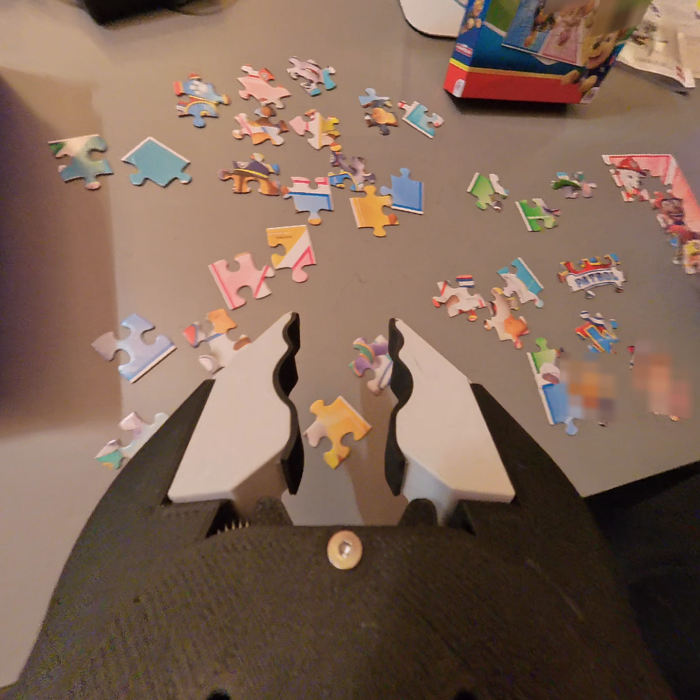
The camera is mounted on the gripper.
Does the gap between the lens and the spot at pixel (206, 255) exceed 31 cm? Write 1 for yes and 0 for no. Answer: 0
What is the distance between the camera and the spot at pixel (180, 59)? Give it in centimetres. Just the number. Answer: 27
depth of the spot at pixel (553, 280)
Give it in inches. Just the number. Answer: 11
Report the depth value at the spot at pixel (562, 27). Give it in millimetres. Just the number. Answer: 285
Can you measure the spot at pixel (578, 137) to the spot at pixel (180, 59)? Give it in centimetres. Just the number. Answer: 44
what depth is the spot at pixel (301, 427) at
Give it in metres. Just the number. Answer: 0.21
